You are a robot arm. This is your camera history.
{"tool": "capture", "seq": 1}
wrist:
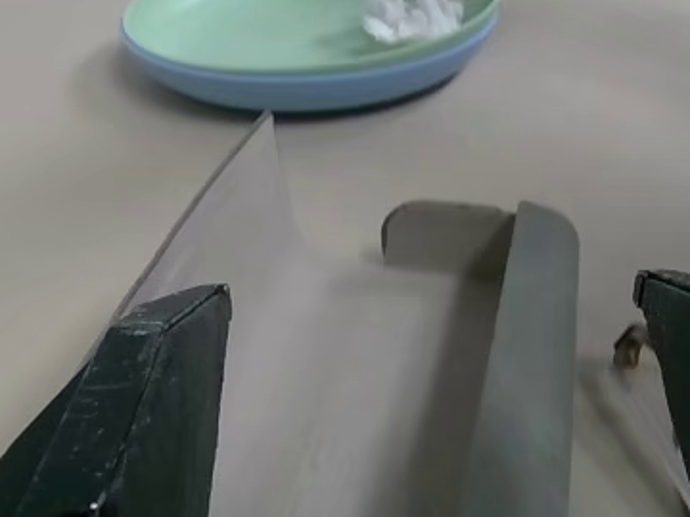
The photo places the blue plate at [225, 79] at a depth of 12 in.
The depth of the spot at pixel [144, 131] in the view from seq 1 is 13 in.
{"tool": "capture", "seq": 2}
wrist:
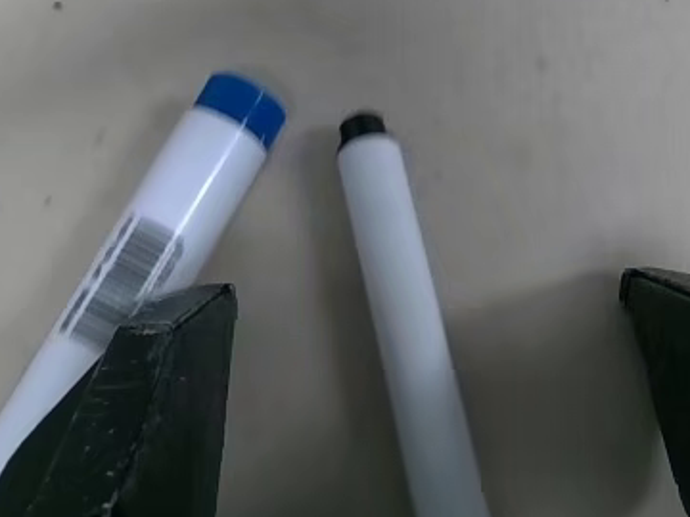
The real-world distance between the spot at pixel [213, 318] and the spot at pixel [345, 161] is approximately 1 in.
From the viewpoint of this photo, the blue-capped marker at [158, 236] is 4 in away.
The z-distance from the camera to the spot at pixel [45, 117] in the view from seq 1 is 13 in.
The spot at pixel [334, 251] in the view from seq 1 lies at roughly 9 in from the camera.
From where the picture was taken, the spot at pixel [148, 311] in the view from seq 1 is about 3 in away.
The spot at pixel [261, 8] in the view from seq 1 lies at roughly 16 in from the camera.
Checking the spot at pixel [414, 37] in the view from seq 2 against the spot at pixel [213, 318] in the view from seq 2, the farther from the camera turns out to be the spot at pixel [414, 37] in the view from seq 2.
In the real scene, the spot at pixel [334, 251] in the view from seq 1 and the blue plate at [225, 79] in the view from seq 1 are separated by 4 in, point to point.
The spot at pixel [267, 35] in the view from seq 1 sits 15 in from the camera.
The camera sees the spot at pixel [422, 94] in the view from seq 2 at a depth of 5 in.
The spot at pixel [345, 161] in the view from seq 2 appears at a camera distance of 4 in.
